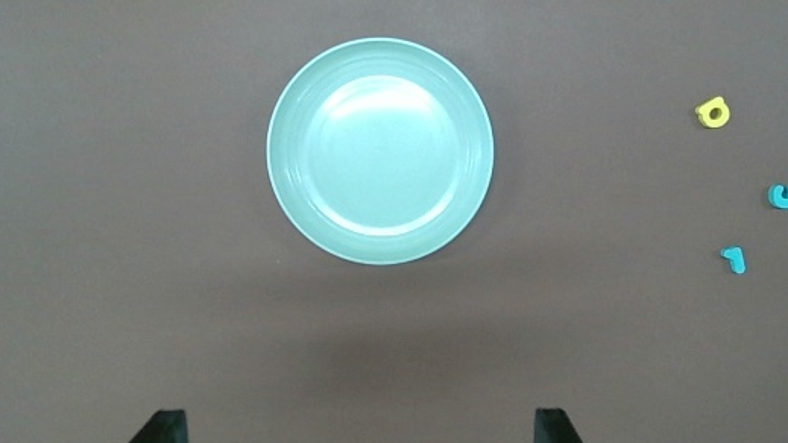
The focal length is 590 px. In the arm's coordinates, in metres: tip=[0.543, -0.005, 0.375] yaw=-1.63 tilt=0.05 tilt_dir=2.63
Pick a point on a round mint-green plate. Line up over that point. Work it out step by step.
Round mint-green plate: at (380, 138)
Spot straight below the gripper: (397, 213)
Error right in the image ~ -0.014 m
Error up in the image ~ 0.068 m
Image right, in the arm's axes = (cos(yaw), sin(yaw)) = (cos(-1.63), sin(-1.63)) = (-0.059, -0.998)
Image up, in the arm's axes = (-sin(yaw), cos(yaw)) = (0.998, -0.059)
Move = error right * image right + error up * image up = -0.014 * (-0.059, -0.998) + 0.068 * (0.998, -0.059) = (0.069, 0.010) m
New position = tip + move = (0.543, -0.005) + (0.069, 0.010) = (0.612, 0.005) m
Distance to move = sqrt(0.069**2 + 0.010**2) = 0.070 m
Lined up already (within 0.02 m)? 0.070 >= 0.02, so no
